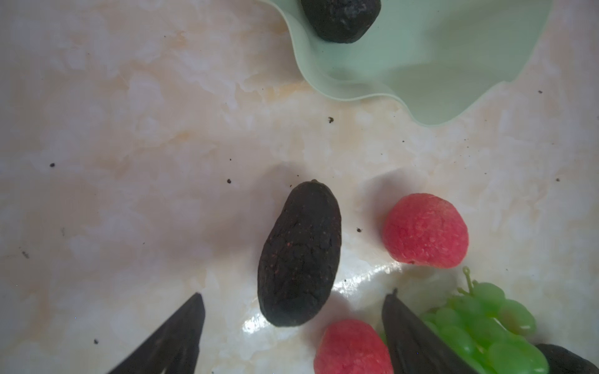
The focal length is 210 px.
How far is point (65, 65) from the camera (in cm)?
15.7
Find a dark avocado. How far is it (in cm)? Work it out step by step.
Location: (298, 264)
Endpoints: (264, 244), (338, 264)
Size in pixels = √((338 - 264)² + (264 - 244)²) = 77 px
True size ≈ 5.1 cm
Distance = focal length × true size / size in pixels = 210 × 5.1 / 77 = 13.9 cm
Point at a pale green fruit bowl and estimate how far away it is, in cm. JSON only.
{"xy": [435, 51], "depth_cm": 18.7}
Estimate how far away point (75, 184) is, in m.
0.154
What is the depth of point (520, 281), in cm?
21.1
